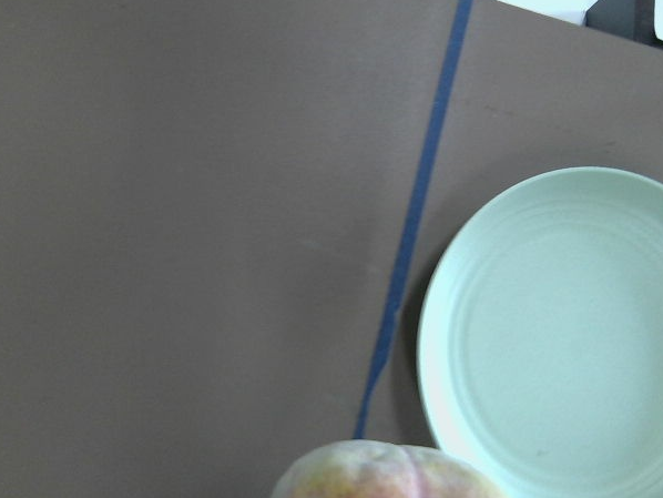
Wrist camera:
Estimate how far from the lens pixel (626, 367) is. (Unit: centimetres) Round it. Reply in plain English. -> About 34 cm from the camera.
Let me know the depth of pixel (121, 100). (Unit: centimetres) Round it. Reply in plain English. -> Roughly 33 cm.
Where along the depth axis is pixel (550, 257), counting from the camera? (Unit: centimetres) Round it. Reply in plain English. -> Close to 34 cm.
Checking: how far is pixel (356, 19) from my camera right now? (Unit: centimetres) Round it. Reply in plain English. -> Looks like 35 cm.
How much more remote from the camera is pixel (449, 33) than pixel (434, 455)? (Unit: centimetres) Round it. Reply in plain English. -> 20 cm.
How far is pixel (434, 455) located from pixel (640, 293)? (Unit: centimetres) Round it. Reply in plain English. -> Somewhere around 26 cm.
Find the distance between pixel (640, 293) and the camera. (Unit: centimetres) Round it. Reply in plain English. -> 34 cm from the camera.
